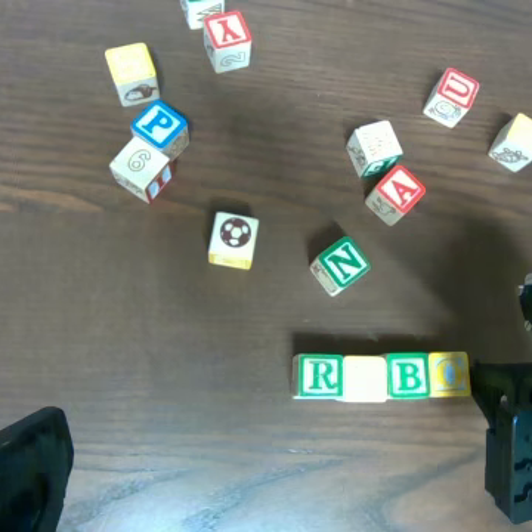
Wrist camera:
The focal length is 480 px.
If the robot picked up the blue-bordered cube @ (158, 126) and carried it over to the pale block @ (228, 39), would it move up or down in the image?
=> Up
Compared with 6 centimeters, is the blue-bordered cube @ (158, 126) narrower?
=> Yes
